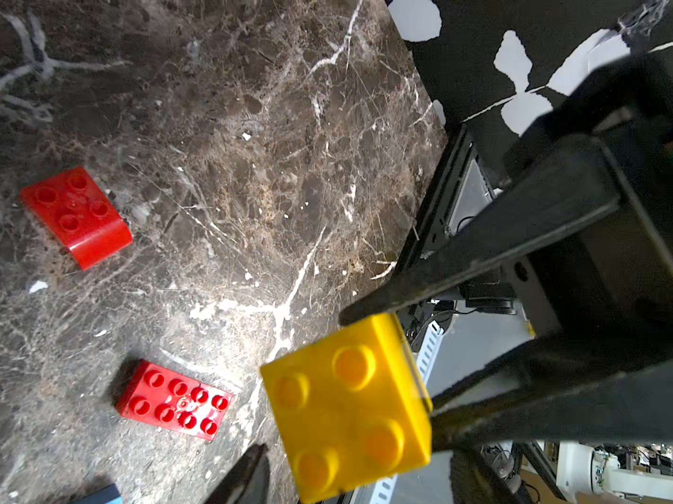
Expressed in the hand's own frame, the displacement to the tall yellow lego brick near (351, 407) is 0.1 cm left, 3.3 cm up and 1.3 cm back.
